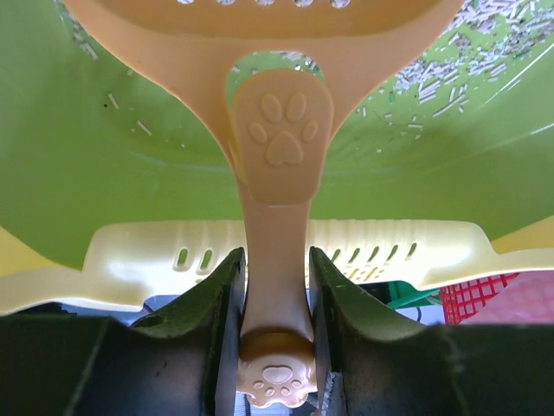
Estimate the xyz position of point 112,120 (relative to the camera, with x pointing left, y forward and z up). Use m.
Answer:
(0.094, 0.186, 0.048)

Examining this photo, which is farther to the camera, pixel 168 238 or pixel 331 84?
pixel 168 238

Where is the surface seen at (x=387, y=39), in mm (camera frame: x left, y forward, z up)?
(-27, 86, 43)

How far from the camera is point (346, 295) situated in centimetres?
9.2

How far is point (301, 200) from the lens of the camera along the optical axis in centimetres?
10.2

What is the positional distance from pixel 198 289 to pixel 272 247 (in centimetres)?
2.7

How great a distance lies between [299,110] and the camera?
3.43 inches

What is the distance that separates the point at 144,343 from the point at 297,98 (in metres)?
0.066

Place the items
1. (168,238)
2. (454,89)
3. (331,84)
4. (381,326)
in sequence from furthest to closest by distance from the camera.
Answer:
(454,89), (168,238), (331,84), (381,326)

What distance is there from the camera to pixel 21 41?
0.445ft

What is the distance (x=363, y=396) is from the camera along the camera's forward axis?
6.2 cm

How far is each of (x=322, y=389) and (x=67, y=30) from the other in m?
0.165

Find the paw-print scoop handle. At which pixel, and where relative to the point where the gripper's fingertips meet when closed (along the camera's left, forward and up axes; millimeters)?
(275, 173), offset (0, -53, 29)

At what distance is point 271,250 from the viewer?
110mm

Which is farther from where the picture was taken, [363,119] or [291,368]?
[363,119]

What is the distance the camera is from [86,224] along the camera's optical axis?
0.155 metres

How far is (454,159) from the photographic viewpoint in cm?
22.3

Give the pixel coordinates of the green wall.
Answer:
(95,173)

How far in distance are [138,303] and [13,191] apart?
75 millimetres
